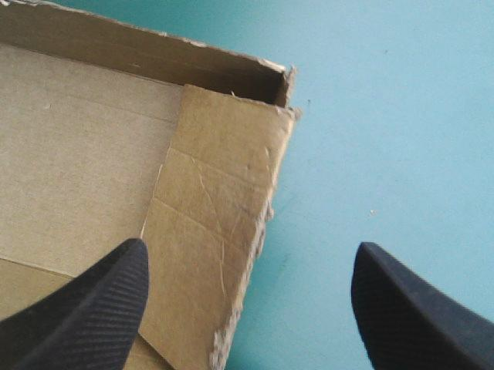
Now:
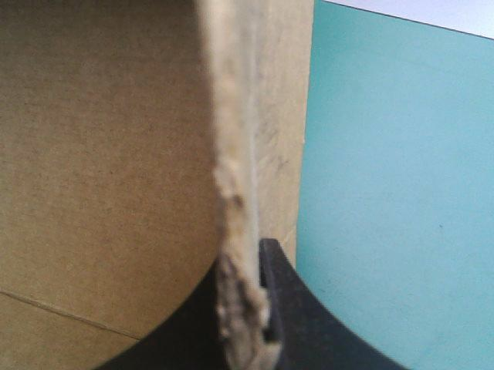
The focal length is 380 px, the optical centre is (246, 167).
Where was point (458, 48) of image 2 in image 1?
out of view
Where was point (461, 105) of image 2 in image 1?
out of view
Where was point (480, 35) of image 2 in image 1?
out of view
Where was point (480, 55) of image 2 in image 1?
out of view
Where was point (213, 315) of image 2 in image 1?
on the gripper
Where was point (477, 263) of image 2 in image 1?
[325, 125]
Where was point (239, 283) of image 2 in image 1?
on the gripper
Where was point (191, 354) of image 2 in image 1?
on the gripper
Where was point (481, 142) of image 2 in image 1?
[345, 11]
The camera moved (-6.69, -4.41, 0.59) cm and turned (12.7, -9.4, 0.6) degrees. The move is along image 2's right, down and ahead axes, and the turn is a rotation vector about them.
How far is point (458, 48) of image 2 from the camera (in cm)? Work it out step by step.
In image 1: out of view, so can't triangulate
Depth ≈ 40.1 cm
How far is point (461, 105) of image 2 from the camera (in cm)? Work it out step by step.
In image 1: out of view, so can't triangulate
Depth ≈ 37.6 cm
